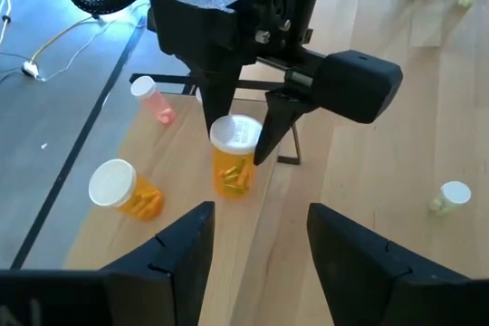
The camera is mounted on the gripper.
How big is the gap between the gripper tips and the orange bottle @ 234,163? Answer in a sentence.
Right now, the orange bottle @ 234,163 is 15 centimeters from the gripper tips.
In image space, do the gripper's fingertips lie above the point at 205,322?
Yes.
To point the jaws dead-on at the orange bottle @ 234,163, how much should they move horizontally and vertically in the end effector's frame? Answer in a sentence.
Aligning the claw with the orange bottle @ 234,163 in the gripper's own frame takes 1 centimeter left and 3 centimeters down.
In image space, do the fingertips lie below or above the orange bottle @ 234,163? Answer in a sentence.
The fingertips appear below the orange bottle @ 234,163 in the photo.
